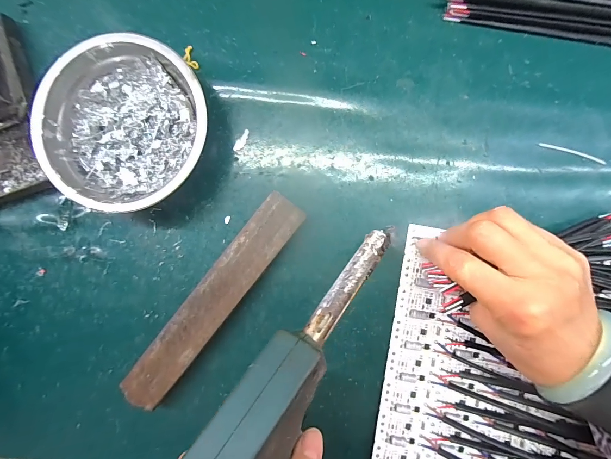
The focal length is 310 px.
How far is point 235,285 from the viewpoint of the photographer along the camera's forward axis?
24.3 centimetres

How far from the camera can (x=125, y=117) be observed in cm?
25.7

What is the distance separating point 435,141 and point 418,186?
4.0 centimetres

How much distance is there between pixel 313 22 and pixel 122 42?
14.9cm

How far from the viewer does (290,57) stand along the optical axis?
260 millimetres

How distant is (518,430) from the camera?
0.811 ft

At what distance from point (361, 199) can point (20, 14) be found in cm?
33.2

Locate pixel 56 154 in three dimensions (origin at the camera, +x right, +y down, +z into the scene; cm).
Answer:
(-18.9, -5.7, 23.6)

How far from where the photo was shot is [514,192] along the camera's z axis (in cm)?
25.4

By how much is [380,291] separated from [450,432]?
0.12 m

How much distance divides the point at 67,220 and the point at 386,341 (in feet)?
0.94

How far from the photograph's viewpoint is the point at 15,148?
0.866 feet

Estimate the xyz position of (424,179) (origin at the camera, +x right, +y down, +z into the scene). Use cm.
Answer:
(9.7, -4.1, 25.5)

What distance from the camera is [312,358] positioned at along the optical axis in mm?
145

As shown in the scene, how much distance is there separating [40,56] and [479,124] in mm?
379

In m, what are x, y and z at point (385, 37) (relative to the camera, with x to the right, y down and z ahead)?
(0.065, -0.157, 0.254)

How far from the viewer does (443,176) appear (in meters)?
0.26

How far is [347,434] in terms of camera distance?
25.4 centimetres
